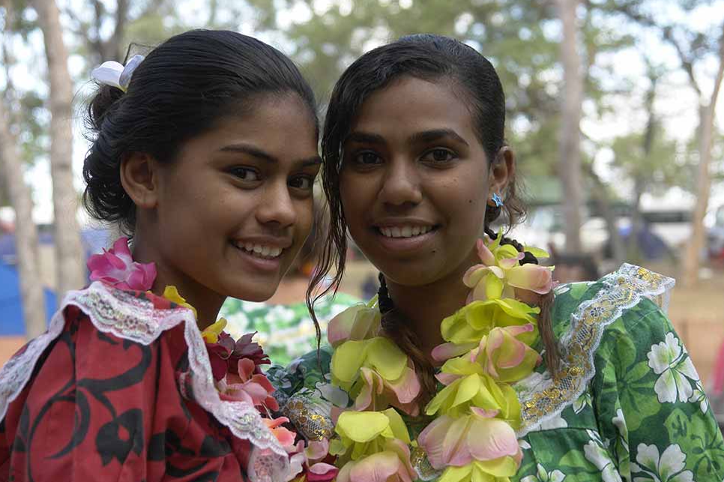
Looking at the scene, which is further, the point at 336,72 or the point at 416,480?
the point at 336,72

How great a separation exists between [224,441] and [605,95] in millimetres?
20978

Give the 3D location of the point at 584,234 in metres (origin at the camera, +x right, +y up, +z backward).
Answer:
(7.60, 0.23, -27.85)

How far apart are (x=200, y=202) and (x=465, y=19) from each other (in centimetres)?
1573

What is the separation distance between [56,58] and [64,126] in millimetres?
510

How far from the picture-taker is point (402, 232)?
6.25 feet

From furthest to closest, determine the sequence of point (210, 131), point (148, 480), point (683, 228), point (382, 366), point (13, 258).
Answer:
point (683, 228)
point (13, 258)
point (382, 366)
point (210, 131)
point (148, 480)

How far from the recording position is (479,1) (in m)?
16.4

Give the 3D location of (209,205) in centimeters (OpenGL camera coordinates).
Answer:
(-32, 7, -170)

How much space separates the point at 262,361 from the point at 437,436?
0.48 metres

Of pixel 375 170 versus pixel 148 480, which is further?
pixel 375 170

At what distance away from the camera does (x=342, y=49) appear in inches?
739

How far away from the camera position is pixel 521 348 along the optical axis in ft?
6.21

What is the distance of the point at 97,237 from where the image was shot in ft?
9.23

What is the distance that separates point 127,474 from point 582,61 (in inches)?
722

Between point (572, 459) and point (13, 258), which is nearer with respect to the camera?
point (572, 459)

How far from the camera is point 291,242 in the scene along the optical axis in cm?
183

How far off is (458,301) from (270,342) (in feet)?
6.19

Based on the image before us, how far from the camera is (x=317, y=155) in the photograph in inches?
72.8

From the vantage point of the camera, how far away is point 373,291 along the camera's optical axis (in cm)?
1294

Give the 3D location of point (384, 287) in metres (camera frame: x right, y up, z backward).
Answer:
(0.06, -0.13, -2.23)

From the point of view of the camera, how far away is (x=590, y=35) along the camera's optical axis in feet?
55.6

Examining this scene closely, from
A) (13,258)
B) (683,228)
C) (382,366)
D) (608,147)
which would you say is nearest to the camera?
(382,366)
